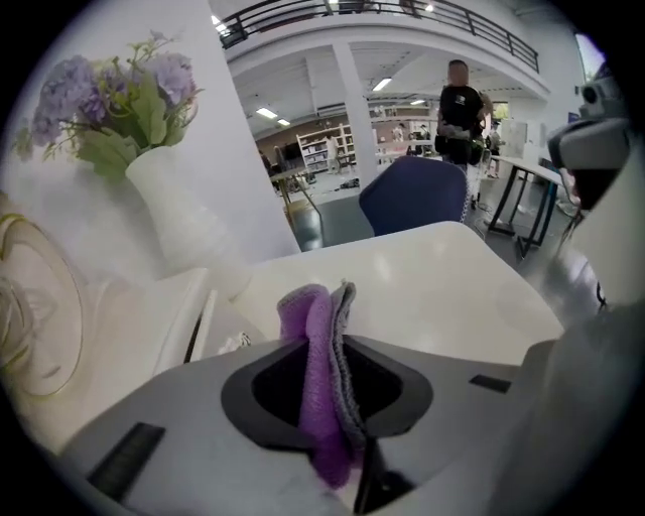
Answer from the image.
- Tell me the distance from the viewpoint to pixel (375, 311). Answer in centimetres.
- 13.2 centimetres
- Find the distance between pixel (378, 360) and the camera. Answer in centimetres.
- 6.6 centimetres
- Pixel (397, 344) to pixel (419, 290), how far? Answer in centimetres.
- 5.9 centimetres
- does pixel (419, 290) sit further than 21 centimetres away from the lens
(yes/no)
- no
